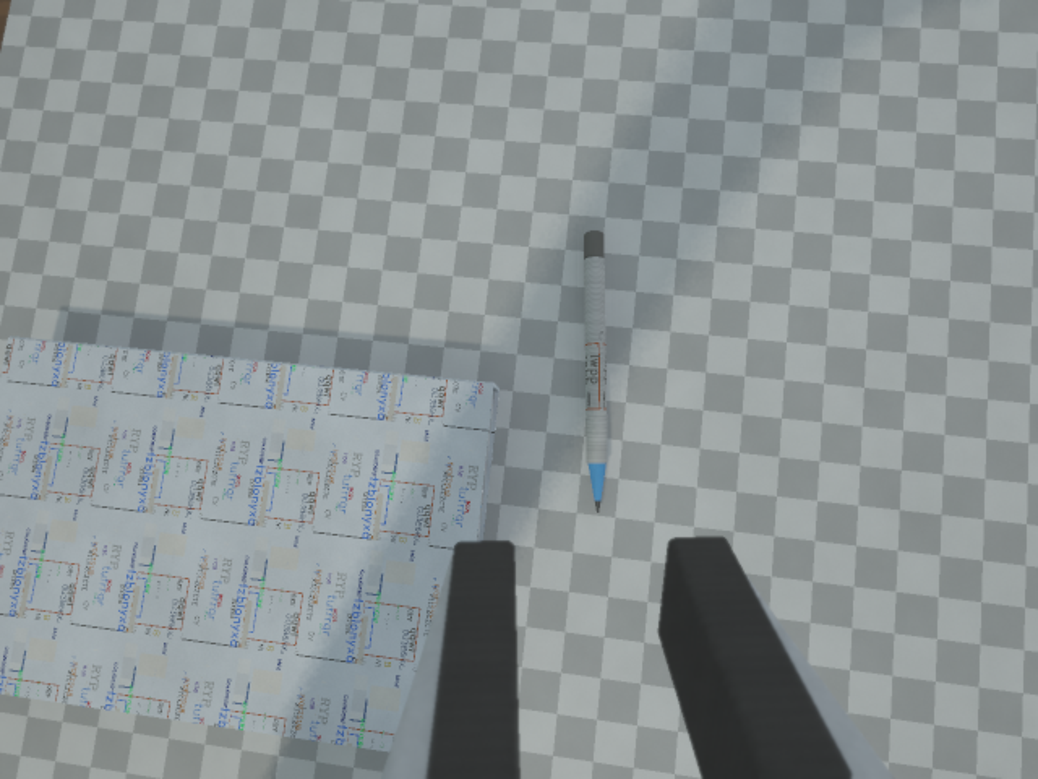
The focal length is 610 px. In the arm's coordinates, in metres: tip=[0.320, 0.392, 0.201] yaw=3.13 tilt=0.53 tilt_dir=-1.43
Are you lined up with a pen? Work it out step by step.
Pen: pixel (596, 361)
Going straight down, the gripper lands at: (569, 491)
Gap right in the image ≈ 0.014 m
Gap up in the image ≈ 0.064 m
Image right, in the arm's axes = (cos(yaw), sin(yaw)) = (cos(3.13), sin(3.13)) = (-1.000, 0.012)
Image up, in the arm's axes = (-sin(yaw), cos(yaw)) = (-0.012, -1.000)
Move = gap right · image right + gap up · image up = 0.014 · (-1.000, 0.012) + 0.064 · (-0.012, -1.000) = (-0.015, -0.064) m
New position = tip + move = (0.320, 0.392) + (-0.015, -0.064) = (0.305, 0.328) m
Length of the move = √((-0.015)² + (-0.064)²) = 0.066 m
Lined up (within 0.02 m)? 0.066 ≥ 0.02, so no
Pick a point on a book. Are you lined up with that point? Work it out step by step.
Book: pixel (229, 534)
Going straight down, the gripper lands at: (569, 491)
Gap right in the image ≈ -0.163 m
Gap up in the image ≈ -0.018 m
Image right, in the arm's axes = (cos(yaw), sin(yaw)) = (cos(3.13), sin(3.13)) = (-1.000, 0.012)
Image up, in the arm's axes = (-sin(yaw), cos(yaw)) = (-0.012, -1.000)
Move = gap right · image right + gap up · image up = -0.163 · (-1.000, 0.012) + (-0.018) · (-0.012, -1.000) = (0.163, 0.016) m
New position = tip + move = (0.320, 0.392) + (0.163, 0.016) = (0.483, 0.408) m
Length of the move = √(0.163² + 0.016²) = 0.164 m
Lined up (within 0.02 m)? 0.164 ≥ 0.02, so no
